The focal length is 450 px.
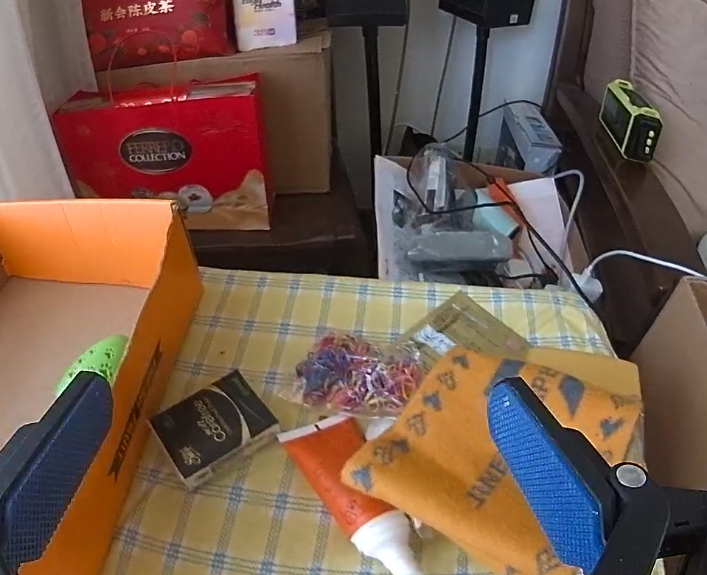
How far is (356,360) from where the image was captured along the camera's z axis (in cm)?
32.5

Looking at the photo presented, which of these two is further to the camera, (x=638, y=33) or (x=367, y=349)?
(x=638, y=33)

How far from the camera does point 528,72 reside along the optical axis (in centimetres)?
94.4

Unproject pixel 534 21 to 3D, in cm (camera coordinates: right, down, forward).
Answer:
(43.9, -59.7, 86.0)

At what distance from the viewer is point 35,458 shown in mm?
65

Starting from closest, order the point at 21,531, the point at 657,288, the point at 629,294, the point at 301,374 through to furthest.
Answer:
the point at 21,531
the point at 301,374
the point at 657,288
the point at 629,294

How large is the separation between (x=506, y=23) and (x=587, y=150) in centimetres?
29.3

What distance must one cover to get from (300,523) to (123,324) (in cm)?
22.2

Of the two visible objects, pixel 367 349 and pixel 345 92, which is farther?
pixel 345 92

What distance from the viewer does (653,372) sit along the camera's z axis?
1.180 feet

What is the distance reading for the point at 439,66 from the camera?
935 mm

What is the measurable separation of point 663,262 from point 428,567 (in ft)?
1.444

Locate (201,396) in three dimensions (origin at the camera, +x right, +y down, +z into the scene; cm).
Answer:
(-10.0, 7.5, 28.6)

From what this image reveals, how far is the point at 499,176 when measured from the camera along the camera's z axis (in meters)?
0.779

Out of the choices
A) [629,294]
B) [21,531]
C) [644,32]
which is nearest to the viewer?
[21,531]

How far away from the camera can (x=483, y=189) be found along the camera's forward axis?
2.518 ft

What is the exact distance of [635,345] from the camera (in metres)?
0.490

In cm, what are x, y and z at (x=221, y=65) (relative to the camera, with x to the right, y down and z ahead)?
(-19.3, -33.1, 60.1)

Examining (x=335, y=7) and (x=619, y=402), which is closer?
(x=619, y=402)

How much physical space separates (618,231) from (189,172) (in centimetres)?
64.2

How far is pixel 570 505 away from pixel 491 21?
2.833 feet

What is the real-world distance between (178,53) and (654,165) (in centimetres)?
84.0

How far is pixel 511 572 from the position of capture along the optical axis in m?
0.173
